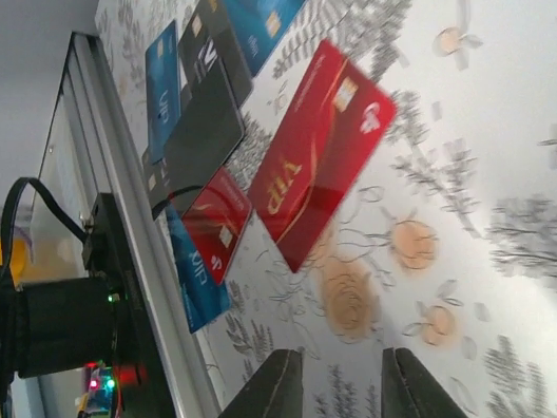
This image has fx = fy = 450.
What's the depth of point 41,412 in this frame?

Around 566 mm

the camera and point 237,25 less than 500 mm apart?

Yes

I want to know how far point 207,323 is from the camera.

Around 262 mm

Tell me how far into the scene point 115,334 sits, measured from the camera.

Around 325 mm

